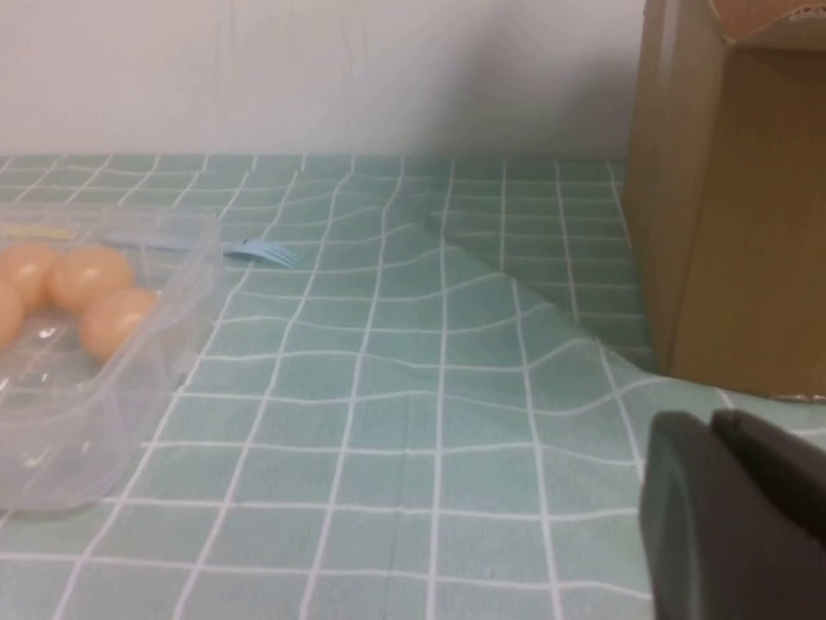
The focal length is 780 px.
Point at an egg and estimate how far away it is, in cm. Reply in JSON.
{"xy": [90, 271], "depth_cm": 47.0}
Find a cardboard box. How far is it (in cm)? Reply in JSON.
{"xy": [727, 181], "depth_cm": 34.8}
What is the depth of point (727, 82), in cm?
32.9
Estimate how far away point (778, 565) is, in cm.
7.1
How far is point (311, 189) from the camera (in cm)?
67.3
